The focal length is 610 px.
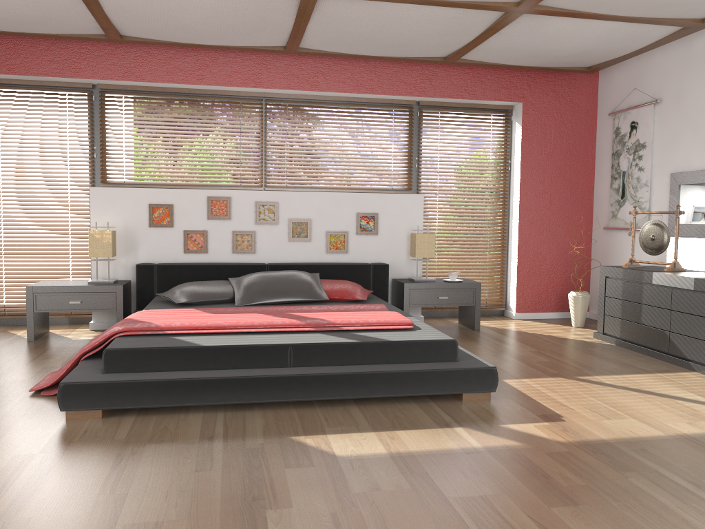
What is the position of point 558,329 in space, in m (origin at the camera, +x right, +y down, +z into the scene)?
(1.84, 0.58, 5.47)

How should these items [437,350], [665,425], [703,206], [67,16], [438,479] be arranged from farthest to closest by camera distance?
[703,206] > [67,16] > [437,350] > [665,425] > [438,479]

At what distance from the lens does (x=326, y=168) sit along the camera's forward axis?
18.8 feet

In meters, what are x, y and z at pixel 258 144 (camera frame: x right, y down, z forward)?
(-0.86, -1.10, 5.58)

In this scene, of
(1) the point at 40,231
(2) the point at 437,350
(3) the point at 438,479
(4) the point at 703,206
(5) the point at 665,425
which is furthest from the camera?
(1) the point at 40,231

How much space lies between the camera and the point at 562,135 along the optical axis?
19.6ft

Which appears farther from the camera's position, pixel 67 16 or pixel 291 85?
pixel 291 85

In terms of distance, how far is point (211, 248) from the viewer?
17.4 ft

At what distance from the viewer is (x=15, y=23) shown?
14.4 ft

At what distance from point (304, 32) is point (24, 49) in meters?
2.35

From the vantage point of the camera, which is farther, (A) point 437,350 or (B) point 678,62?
(B) point 678,62

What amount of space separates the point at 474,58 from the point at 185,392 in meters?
3.91

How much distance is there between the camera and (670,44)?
5018mm

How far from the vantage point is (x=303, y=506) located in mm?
2042

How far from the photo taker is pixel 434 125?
596cm

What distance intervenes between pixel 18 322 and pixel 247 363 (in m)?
3.24

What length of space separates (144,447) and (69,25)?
3.40 m

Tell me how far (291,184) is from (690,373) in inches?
140

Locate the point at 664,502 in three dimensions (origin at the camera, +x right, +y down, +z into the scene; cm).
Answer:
(108, 82, 211)

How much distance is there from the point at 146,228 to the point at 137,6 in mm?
1841

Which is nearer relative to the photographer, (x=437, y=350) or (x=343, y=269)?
(x=437, y=350)

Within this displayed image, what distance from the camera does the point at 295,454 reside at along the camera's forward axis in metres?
2.49

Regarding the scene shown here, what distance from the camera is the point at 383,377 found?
313 centimetres
